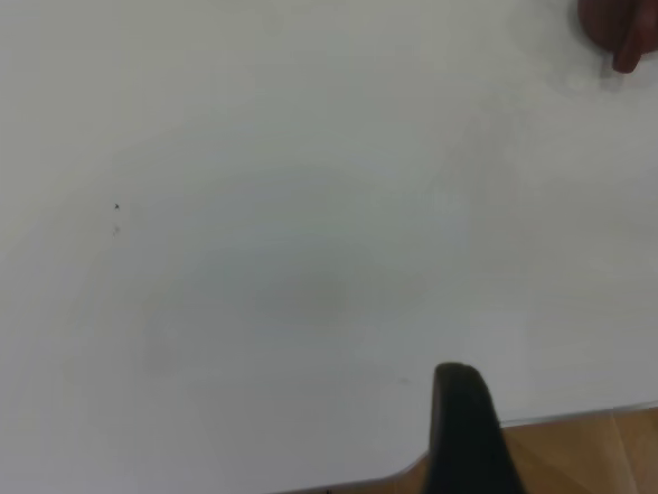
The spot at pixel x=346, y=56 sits 0.613 m from the camera.
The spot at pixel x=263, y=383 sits 0.492 m from the camera.
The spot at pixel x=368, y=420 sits 0.476 m from the camera.
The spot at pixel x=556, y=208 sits 0.535 m from the camera.
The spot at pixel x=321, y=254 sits 0.532 m from the camera.
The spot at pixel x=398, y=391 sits 0.483 m from the camera.
